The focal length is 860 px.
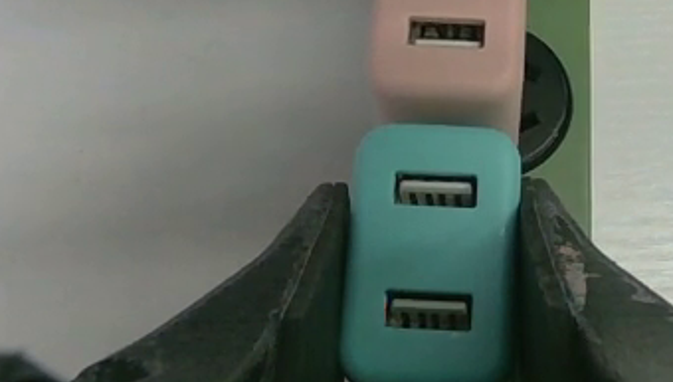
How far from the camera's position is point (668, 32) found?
213mm

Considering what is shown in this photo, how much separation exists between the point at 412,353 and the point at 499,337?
0.012 metres

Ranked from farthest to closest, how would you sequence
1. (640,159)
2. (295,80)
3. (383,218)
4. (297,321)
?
(295,80) > (640,159) > (383,218) > (297,321)

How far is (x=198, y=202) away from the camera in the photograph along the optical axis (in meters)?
0.220

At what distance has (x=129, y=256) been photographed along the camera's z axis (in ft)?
0.720

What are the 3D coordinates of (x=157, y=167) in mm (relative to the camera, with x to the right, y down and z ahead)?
(-45, -7, 226)

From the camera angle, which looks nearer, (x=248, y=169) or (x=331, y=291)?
(x=331, y=291)

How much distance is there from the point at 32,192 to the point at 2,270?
0.065 feet

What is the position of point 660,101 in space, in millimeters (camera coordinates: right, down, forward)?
(82, -22, 208)

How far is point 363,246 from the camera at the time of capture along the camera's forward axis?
0.419 ft

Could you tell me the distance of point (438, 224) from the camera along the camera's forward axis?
126 mm

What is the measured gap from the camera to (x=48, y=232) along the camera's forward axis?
8.85 inches

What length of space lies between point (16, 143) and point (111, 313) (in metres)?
0.055

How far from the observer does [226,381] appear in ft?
0.237

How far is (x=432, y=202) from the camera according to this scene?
13.1cm

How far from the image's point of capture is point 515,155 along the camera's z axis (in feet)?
0.420

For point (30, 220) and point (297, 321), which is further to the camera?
point (30, 220)

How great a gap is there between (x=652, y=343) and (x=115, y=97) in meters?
0.182

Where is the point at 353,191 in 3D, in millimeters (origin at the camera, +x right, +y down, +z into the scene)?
(3, 0, 130)

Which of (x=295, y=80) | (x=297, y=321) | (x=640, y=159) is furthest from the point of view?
(x=295, y=80)

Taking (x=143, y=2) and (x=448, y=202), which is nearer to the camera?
(x=448, y=202)

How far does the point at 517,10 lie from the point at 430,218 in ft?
0.122

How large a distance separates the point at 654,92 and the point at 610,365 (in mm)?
154
